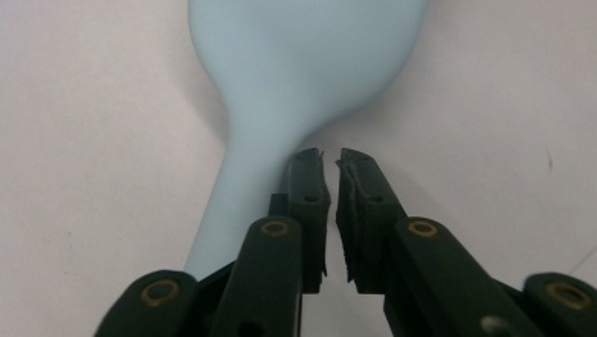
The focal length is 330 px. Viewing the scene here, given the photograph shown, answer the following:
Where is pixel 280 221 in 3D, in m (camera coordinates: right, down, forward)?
(-0.004, 0.011, 0.069)

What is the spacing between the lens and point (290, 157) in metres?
0.088

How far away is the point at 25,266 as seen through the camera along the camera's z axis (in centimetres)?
13.2

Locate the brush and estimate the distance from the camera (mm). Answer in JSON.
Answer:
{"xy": [301, 55], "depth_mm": 83}

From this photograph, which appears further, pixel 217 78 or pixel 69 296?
pixel 69 296

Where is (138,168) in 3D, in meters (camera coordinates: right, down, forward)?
(-0.063, 0.000, 0.132)

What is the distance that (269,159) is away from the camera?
8.7 centimetres

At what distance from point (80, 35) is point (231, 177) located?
0.106m

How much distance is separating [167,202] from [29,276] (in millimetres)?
62

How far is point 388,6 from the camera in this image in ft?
0.266

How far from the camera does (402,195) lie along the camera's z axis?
12.3 centimetres

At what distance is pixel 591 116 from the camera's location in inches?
4.74

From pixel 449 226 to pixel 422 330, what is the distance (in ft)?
0.241

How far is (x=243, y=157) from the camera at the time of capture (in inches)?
3.42

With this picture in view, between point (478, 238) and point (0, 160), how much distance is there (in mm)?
190

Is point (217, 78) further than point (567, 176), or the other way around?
point (567, 176)

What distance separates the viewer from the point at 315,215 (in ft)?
0.231
